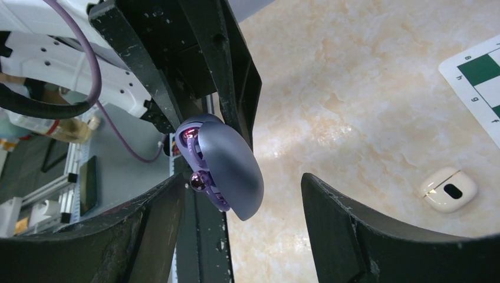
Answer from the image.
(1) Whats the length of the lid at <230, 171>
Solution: 5.6 cm
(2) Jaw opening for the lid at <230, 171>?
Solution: 2.4 cm
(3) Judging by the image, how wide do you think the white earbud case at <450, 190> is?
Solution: 5.3 cm
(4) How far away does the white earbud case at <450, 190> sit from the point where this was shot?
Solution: 29.8 cm
